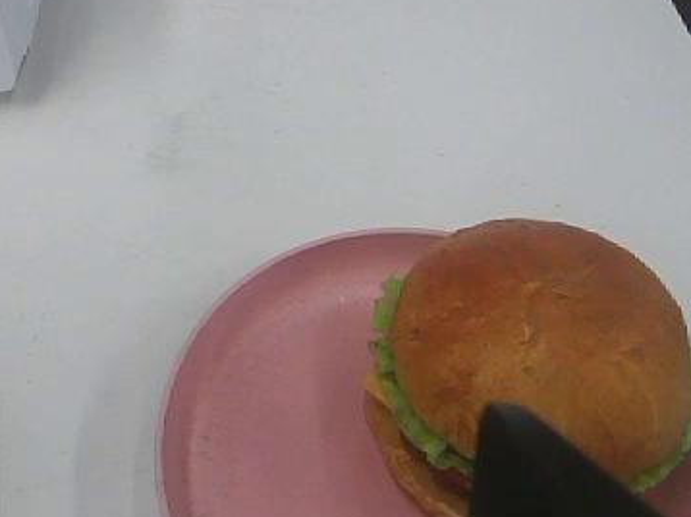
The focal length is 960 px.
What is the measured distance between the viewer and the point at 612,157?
518mm

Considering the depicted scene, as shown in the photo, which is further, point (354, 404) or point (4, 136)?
point (4, 136)

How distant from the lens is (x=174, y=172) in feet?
1.610

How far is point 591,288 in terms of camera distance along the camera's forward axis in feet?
1.070

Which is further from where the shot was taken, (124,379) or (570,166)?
(570,166)

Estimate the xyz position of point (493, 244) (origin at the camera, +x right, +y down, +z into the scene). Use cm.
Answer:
(5.1, -0.5, 34.6)

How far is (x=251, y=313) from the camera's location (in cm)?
41.0

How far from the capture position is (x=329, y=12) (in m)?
0.588

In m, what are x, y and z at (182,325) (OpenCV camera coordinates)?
(-0.073, 0.030, 0.428)

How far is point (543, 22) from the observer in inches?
23.35

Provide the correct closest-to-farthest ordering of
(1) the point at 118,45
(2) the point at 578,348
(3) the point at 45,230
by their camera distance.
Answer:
(2) the point at 578,348
(3) the point at 45,230
(1) the point at 118,45

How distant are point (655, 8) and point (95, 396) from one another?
41.4 cm

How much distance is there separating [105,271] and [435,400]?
18.9cm

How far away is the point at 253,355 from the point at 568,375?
142mm

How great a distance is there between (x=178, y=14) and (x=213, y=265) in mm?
204

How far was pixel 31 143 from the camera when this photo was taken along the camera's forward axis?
499 millimetres

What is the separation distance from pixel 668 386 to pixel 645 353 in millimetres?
14

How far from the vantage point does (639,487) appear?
33.3 cm

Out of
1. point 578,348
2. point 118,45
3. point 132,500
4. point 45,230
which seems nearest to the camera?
point 578,348

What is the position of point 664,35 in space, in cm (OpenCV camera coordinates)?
(18.6, -13.2, 59.0)

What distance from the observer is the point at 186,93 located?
0.531 m

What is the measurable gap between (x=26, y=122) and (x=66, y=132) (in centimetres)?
2.4

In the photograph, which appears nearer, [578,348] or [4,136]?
[578,348]
